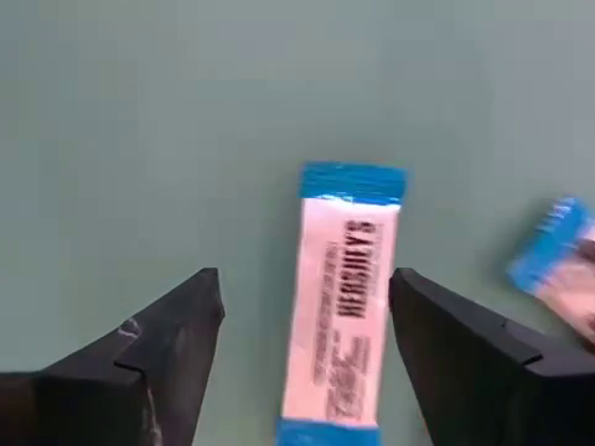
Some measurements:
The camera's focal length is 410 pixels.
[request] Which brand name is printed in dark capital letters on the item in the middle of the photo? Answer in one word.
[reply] Hershey's
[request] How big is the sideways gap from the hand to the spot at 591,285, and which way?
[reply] Should be 92 millimeters to the right.
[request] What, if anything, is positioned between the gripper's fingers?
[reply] A small wrapped Hershey's bar
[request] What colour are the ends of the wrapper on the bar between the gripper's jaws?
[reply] The ends of the wrapper are blue.
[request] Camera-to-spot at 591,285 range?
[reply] It's roughly 129 millimeters from the lens.
